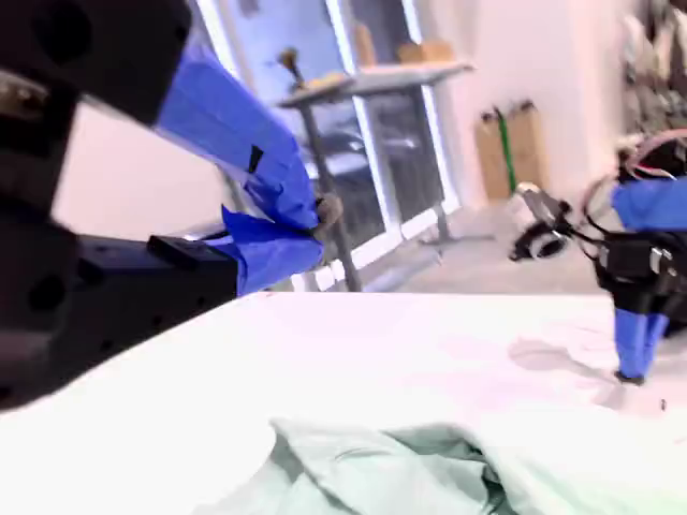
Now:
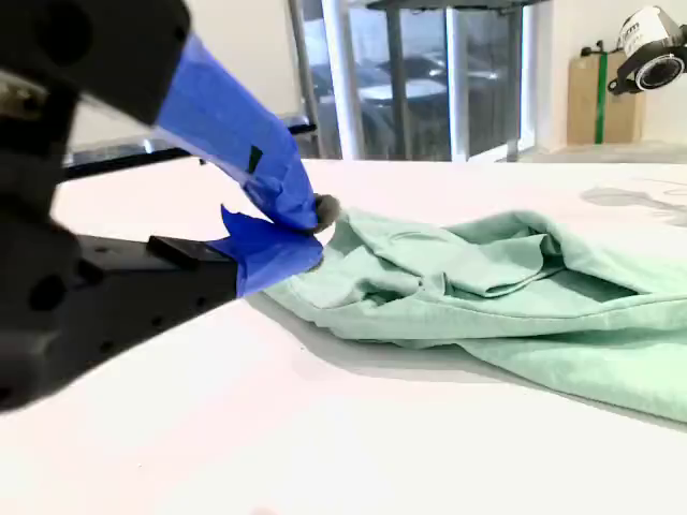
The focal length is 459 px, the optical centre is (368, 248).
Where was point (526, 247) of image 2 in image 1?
[468, 474]
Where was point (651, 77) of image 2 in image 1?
[542, 250]
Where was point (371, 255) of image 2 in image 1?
[316, 487]
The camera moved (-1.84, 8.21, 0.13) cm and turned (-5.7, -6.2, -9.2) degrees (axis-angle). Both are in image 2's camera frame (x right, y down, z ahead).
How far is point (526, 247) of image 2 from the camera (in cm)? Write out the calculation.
Same point in image 1: (468, 474)
Lens distortion: too large to triangulate
Depth by eye: about 17.7 cm
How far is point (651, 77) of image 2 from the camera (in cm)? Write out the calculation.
Same point in image 1: (542, 250)
Lens distortion: too large to triangulate
Depth by eye: about 21.8 cm
